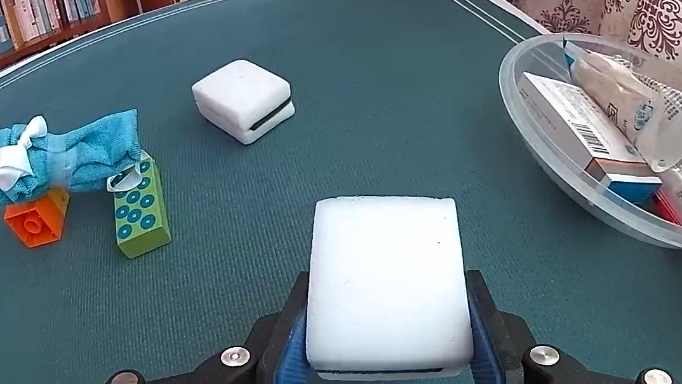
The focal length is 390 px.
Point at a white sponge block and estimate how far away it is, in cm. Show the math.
Pixel: (388, 295)
Edge pixels: (308, 288), (465, 288)
Size in the image = 465 - 308 = 157 px
True size ≈ 4.3 cm
Distance = focal length × true size / size in the image = 390 × 4.3 / 157 = 10.7 cm
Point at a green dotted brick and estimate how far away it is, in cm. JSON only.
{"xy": [141, 230], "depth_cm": 17.4}
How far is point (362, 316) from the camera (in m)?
0.096
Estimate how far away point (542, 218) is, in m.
0.211
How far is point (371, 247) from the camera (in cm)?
10.9
